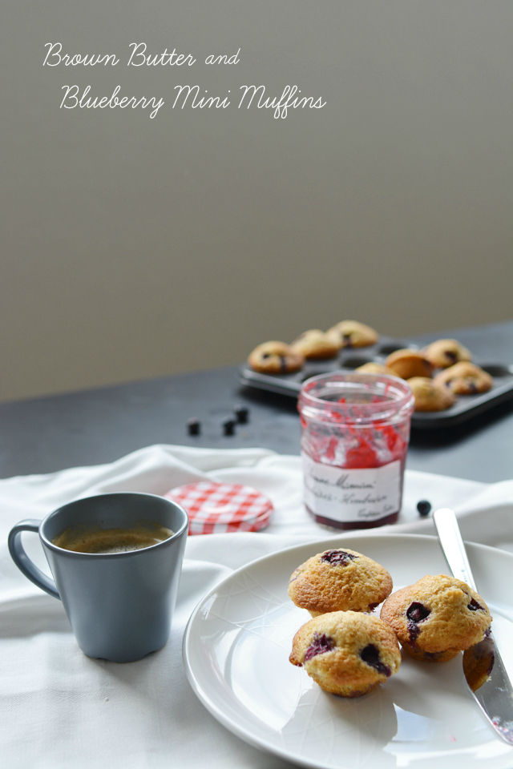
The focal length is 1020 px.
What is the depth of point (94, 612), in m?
0.509
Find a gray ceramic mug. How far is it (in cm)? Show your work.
Pixel: (113, 580)
Edge pixels: (73, 503), (151, 650)
Size in the image = √((151 - 73)² + (650 - 503)²) = 166 px
True size ≈ 8.4 cm
Depth = focal length × true size / size in the image = 1020 × 8.4 / 166 = 51.6 cm
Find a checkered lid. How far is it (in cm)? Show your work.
Pixel: (222, 507)
Edge pixels: (164, 496), (271, 513)
Size in the image = √((271 - 164)² + (513 - 496)²) = 108 px
True size ≈ 7.3 cm
Depth = focal length × true size / size in the image = 1020 × 7.3 / 108 = 68.9 cm
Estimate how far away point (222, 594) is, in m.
0.540
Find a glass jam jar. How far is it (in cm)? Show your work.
Pixel: (353, 448)
Edge pixels: (352, 528), (357, 372)
Size in the image = √((357 - 352)² + (528 - 372)²) = 156 px
True size ≈ 10.2 cm
Depth = focal length × true size / size in the image = 1020 × 10.2 / 156 = 66.7 cm
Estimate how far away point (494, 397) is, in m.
0.928
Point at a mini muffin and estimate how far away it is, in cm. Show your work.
Pixel: (346, 652)
Edge pixels: (292, 646), (400, 658)
Size in the image = √((400 - 292)² + (658 - 646)²) = 109 px
True size ≈ 5.1 cm
Depth = focal length × true size / size in the image = 1020 × 5.1 / 109 = 47.7 cm
